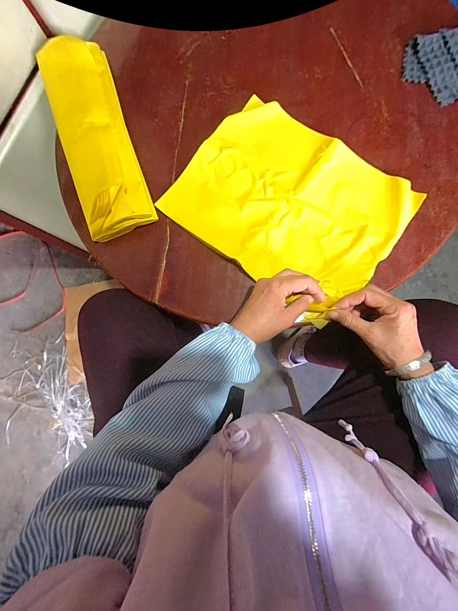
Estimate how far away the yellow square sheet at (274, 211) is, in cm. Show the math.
Opposite edges: (204, 140), (374, 272)
Actual span ≈ 34.8 cm
Apparent span = √((374 − 204)² + (272 − 140)²) = 215 px
Focal length ≈ 250 px
Depth = focal length × actual span ÷ apparent span = 250 × 34.8 ÷ 215 = 40.5 cm
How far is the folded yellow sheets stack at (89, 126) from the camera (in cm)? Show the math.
Opposite edges: (62, 35), (125, 232)
Actual span ≈ 35.0 cm
Apparent span = √((125 − 62)² + (232 − 35)²) = 207 px
Depth = focal length × actual span ÷ apparent span = 250 × 35.0 ÷ 207 = 42.3 cm
